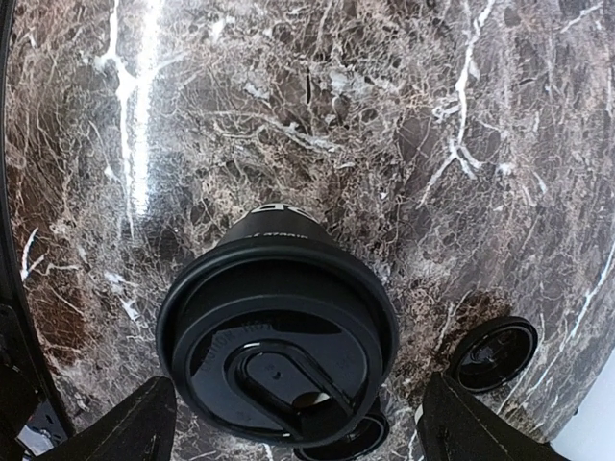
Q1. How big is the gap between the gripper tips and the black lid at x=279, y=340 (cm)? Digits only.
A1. 2.0

